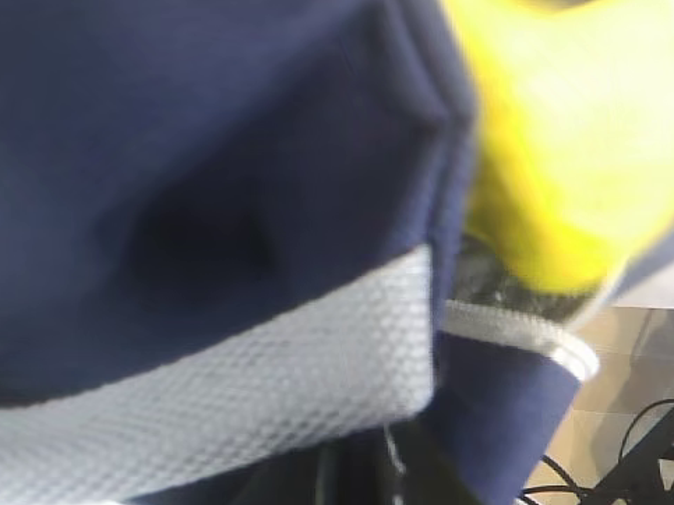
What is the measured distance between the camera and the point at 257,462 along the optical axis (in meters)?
0.09

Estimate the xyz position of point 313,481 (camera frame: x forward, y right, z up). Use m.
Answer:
(0.084, -0.003, -0.028)

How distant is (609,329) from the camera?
5.314 feet

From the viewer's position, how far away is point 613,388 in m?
1.62

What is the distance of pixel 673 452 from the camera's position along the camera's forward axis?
21.86 inches

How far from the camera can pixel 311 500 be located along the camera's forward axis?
0.08 meters

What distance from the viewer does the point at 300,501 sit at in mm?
79

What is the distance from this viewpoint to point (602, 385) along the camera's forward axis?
63.02 inches

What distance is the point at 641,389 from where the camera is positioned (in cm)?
167.3

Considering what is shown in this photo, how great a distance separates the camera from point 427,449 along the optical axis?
3.64 inches

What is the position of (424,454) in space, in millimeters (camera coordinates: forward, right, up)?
(93, 12, -27)
